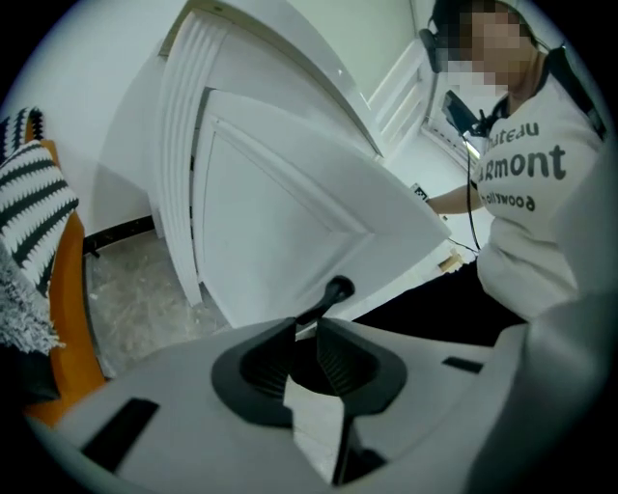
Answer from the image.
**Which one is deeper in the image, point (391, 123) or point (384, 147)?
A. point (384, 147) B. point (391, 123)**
B.

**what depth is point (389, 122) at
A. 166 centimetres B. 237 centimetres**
A.

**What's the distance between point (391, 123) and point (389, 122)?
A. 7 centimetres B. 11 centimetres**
B.

